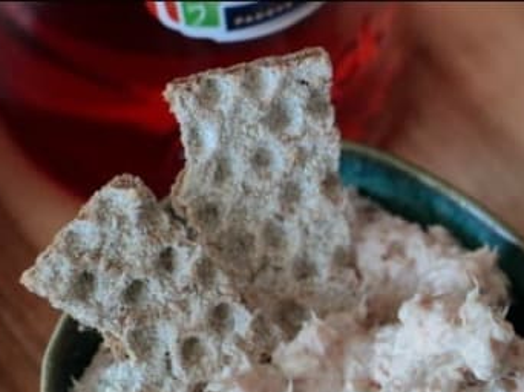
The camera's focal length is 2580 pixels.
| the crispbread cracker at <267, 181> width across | 32 mm. |
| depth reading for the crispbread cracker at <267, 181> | 491 mm. |
